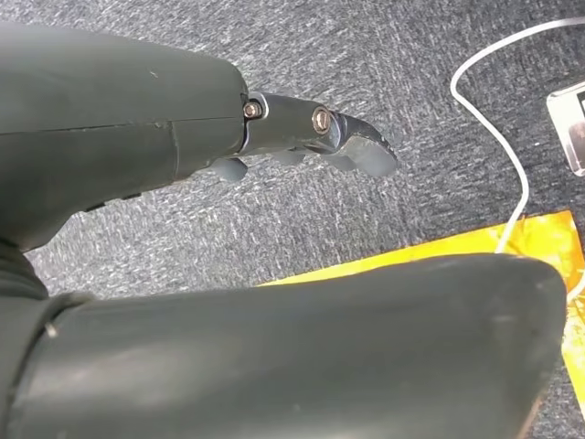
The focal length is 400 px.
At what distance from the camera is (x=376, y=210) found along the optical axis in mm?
630

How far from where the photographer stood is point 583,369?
0.540 metres

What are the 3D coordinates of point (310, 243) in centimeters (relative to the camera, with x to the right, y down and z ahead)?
(3.0, 4.2, 68.2)

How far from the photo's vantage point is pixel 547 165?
53.4 centimetres

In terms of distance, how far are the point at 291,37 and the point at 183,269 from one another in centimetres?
48.5

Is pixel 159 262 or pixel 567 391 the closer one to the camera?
pixel 567 391

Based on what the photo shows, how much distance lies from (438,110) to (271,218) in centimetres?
32.1

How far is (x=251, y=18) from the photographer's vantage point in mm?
669

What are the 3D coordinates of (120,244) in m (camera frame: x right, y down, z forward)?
(-0.387, 0.056, 0.866)

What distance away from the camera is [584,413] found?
0.545 metres

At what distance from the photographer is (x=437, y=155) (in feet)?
1.916

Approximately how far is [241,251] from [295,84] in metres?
0.312

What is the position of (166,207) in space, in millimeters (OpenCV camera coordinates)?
(-258, -25, 799)

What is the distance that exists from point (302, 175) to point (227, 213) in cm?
16.9

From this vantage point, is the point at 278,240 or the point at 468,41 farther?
the point at 278,240

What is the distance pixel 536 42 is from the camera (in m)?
0.523

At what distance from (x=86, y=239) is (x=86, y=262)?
0.183 ft

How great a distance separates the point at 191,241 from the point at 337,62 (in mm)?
432

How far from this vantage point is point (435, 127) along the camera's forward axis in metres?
0.581

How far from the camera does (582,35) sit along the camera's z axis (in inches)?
19.90
